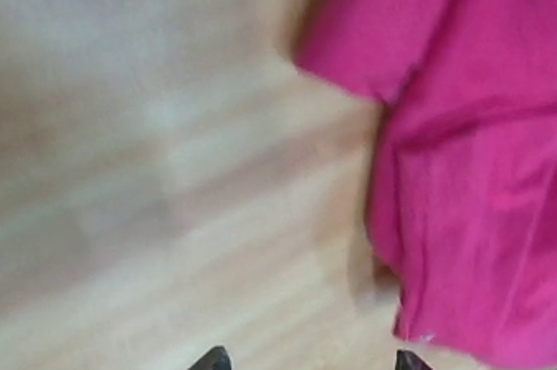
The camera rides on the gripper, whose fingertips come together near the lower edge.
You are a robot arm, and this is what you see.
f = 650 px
**Question:** Verify: TCP axis passes within 4 cm of the cloth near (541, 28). (yes/no)
**Answer:** no

**Question:** Suppose you drive the end effector forward by 5 cm. Would you still come up short of the cloth? (yes/no)
**Answer:** yes

